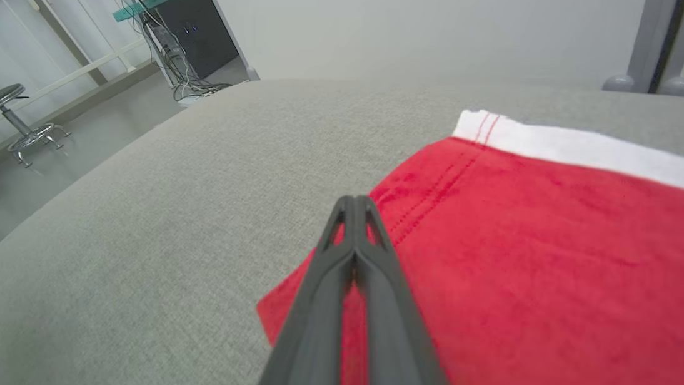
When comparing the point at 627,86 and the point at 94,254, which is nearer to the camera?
the point at 94,254

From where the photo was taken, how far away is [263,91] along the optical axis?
0.466 meters

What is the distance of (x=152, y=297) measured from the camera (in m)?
0.200

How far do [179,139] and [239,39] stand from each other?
2.411ft

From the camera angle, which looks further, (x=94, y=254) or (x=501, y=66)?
(x=501, y=66)

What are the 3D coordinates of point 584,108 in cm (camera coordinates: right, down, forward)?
(19.2, -6.7, 22.9)

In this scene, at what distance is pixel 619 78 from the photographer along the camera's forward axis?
422 millimetres

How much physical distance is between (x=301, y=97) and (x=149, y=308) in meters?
0.292

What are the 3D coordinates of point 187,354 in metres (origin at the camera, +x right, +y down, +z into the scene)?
(-0.080, 0.084, 0.163)

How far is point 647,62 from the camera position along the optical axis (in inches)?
15.52

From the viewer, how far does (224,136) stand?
35.4 cm

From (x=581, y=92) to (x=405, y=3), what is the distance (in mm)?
422

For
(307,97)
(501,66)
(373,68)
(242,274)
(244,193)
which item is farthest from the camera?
(373,68)

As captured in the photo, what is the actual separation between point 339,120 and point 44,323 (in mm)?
281

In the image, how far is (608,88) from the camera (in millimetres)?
434

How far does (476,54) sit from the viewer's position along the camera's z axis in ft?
1.771

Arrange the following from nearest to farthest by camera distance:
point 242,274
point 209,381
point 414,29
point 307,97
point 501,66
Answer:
point 209,381
point 242,274
point 307,97
point 501,66
point 414,29

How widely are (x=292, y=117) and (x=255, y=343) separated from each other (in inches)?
9.93

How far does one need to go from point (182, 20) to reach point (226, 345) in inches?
89.94

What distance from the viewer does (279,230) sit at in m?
0.208

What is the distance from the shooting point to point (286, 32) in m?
0.822

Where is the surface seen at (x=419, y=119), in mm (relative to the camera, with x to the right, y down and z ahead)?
(71, -68, 276)

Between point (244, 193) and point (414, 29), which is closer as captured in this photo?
point (244, 193)
